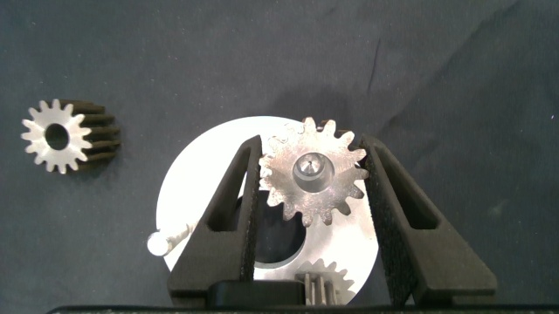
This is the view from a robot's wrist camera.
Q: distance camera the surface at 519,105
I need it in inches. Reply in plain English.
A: That's 6.1 inches.
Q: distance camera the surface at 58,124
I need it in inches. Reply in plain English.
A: That's 6.2 inches.
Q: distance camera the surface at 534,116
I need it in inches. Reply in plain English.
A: That's 6.1 inches.
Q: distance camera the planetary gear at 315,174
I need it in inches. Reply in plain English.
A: That's 4.2 inches.
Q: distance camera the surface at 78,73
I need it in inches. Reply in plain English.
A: That's 7.0 inches.
